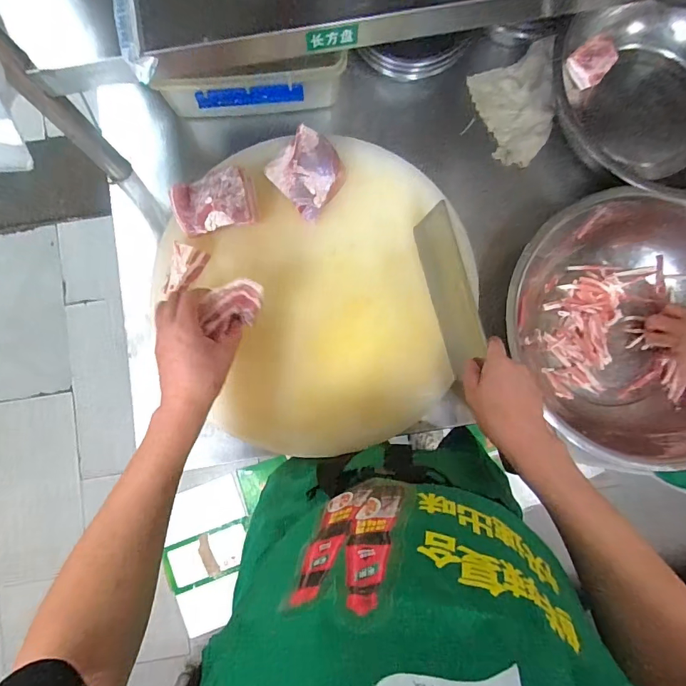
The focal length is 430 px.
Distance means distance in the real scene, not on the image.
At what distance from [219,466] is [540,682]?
137.1 centimetres

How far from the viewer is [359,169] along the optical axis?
0.61 metres

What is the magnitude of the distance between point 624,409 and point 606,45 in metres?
0.58

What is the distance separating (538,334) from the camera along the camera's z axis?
26.46 inches

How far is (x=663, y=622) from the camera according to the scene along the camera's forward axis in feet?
1.18

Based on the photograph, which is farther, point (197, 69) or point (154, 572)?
point (197, 69)

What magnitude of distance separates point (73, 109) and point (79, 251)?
1.14 meters

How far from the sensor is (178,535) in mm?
1407

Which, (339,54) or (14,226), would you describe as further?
(14,226)

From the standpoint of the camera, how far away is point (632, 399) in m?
0.68

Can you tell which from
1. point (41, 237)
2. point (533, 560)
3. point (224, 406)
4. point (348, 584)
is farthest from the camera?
point (41, 237)

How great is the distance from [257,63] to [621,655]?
0.79 metres

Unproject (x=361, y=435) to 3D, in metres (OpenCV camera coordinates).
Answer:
(0.026, 0.130, 0.604)

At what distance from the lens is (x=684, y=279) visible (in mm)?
661

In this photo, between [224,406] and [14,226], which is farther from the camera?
[14,226]

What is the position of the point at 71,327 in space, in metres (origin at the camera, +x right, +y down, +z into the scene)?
(-0.948, -0.054, 1.497)

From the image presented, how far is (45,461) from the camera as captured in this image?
1.50 m

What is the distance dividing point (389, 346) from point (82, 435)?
137.2cm

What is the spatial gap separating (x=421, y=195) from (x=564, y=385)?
0.37 m

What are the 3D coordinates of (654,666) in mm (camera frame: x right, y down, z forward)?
(262, 272, 361)

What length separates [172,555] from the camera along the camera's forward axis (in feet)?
4.63

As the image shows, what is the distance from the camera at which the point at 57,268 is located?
1.53 m

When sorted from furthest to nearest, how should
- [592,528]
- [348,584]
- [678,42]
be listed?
[678,42] > [592,528] > [348,584]
